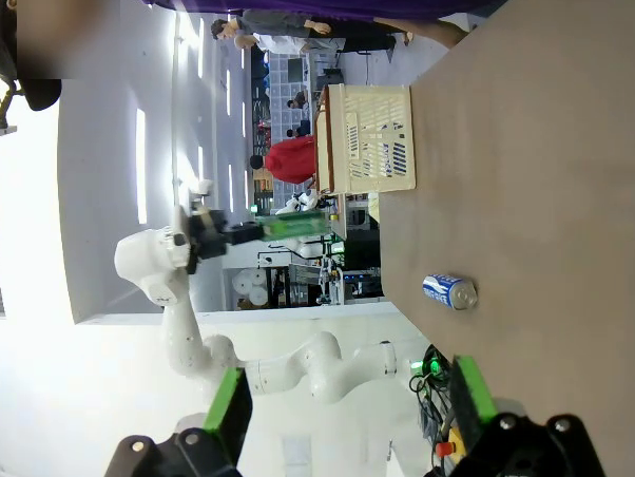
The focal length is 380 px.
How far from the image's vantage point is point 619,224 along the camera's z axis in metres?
0.281

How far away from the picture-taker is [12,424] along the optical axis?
149.2 centimetres

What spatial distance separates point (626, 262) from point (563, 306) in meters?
0.118

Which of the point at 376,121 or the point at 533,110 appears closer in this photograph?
the point at 533,110

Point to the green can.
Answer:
(293, 229)

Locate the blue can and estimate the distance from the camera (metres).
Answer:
(449, 291), 0.564 metres

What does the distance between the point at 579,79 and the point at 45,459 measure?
255.1 cm

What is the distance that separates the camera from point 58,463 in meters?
1.488

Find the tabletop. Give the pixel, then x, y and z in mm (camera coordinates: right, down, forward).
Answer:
(552, 197), at (274, -50, 391)

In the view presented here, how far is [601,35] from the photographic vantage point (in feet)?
0.827

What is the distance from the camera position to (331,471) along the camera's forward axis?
4.851ft

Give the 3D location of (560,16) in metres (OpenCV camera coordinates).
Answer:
(0.261, -0.242, 0.303)

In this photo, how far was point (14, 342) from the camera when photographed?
152.6 centimetres

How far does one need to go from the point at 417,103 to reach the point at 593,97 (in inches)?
21.97

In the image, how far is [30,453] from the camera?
148.8 cm

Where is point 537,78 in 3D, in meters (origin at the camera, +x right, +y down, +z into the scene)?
(0.262, -0.193, 0.380)

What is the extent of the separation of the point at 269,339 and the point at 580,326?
1.305 metres

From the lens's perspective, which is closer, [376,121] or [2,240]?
[376,121]

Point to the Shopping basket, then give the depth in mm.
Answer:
(369, 137), 812 mm

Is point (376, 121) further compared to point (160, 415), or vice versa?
point (160, 415)

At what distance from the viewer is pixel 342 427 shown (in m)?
1.482
